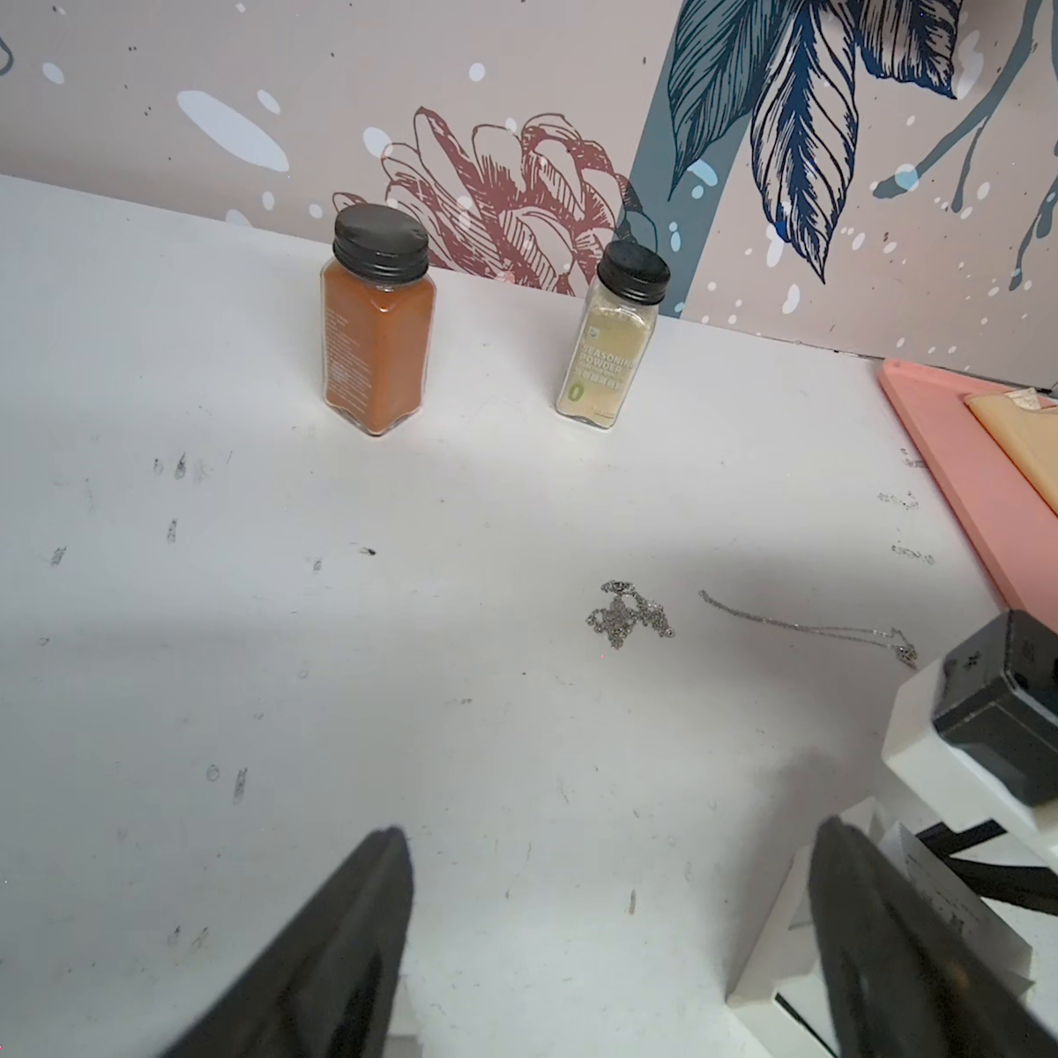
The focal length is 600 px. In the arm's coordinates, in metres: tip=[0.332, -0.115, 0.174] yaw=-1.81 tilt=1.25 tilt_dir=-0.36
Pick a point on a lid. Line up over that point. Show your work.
Lid: pixel (380, 248)
Spot straight below the gripper: (454, 995)
Gap right in the picture ≈ -0.093 m
Gap up in the picture ≈ 0.245 m
Picture right, in the arm's axes = (cos(yaw), sin(yaw)) = (cos(-1.81), sin(-1.81)) = (-0.237, -0.972)
Picture up, in the arm's axes = (-sin(yaw), cos(yaw)) = (0.972, -0.237)
Move = gap right × picture right + gap up × picture up = -0.093 × (-0.237, -0.972) + 0.245 × (0.972, -0.237) = (0.260, 0.032) m
New position = tip + move = (0.332, -0.115) + (0.260, 0.032) = (0.592, -0.083) m
Length of the move = √(0.260² + 0.032²) = 0.262 m
Lined up before moving (within 0.02 m)? 0.262 ≥ 0.02, so no
